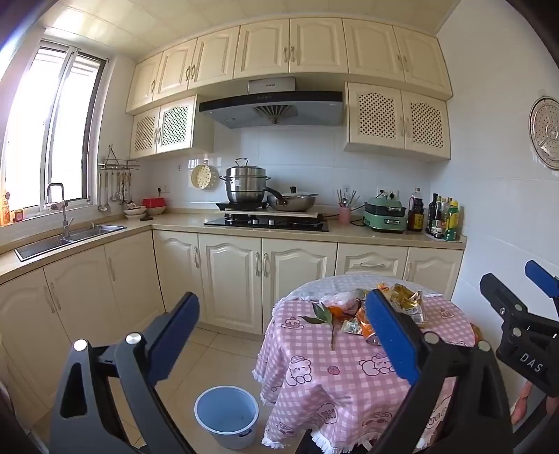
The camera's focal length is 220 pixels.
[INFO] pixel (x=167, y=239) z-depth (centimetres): 129.3
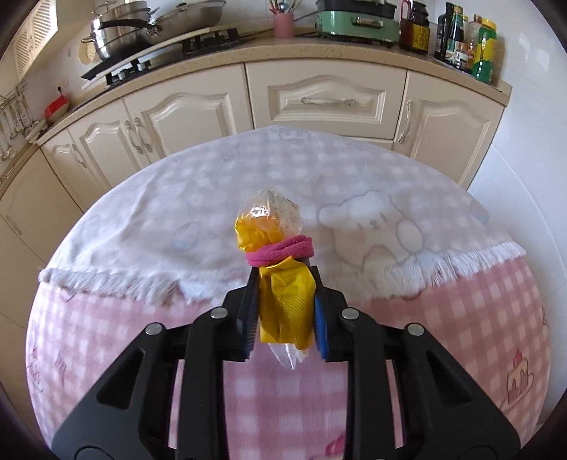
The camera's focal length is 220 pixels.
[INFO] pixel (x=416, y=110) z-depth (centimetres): 46.6
